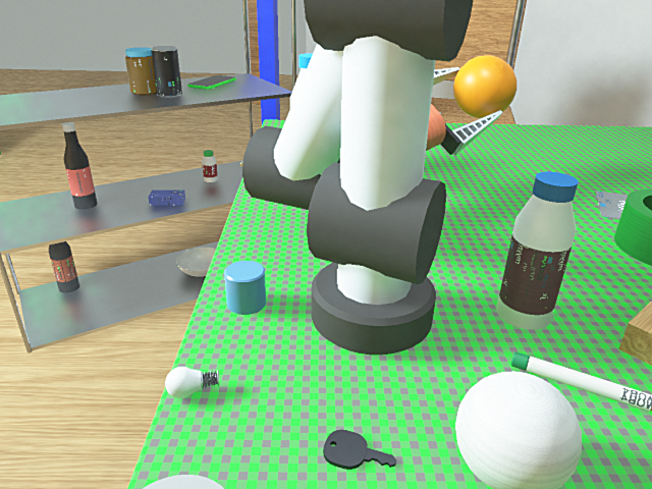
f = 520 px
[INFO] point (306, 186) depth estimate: 49 centimetres
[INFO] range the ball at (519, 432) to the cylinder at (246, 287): 24 centimetres
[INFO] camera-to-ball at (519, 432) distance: 26 centimetres
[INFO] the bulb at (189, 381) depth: 35 centimetres
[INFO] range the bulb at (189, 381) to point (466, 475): 18 centimetres
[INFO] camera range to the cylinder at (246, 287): 43 centimetres
